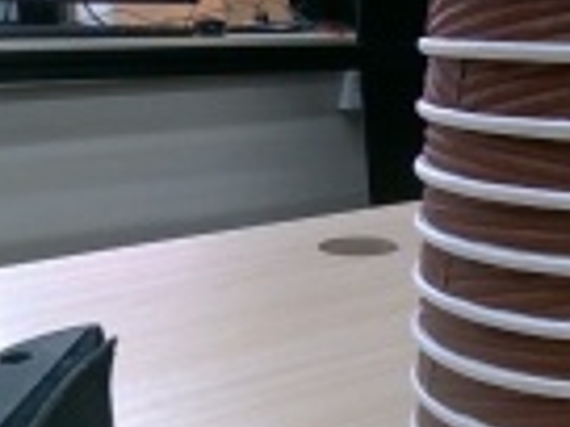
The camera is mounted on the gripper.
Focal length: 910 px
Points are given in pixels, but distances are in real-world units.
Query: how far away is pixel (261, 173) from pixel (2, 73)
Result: around 0.54 m
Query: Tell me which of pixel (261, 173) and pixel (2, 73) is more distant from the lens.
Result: pixel (261, 173)
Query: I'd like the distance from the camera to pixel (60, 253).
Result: around 1.53 m
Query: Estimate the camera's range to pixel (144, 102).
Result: around 1.56 m
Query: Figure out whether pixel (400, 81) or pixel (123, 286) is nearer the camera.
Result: pixel (123, 286)
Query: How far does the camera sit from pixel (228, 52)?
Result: around 1.43 m
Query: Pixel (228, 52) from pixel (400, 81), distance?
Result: around 0.26 m
